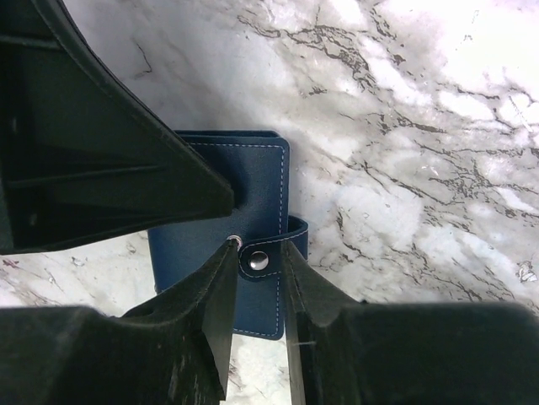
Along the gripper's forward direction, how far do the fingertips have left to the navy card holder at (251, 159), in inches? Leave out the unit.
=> 1.2
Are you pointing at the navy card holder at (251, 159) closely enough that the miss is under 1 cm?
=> No.
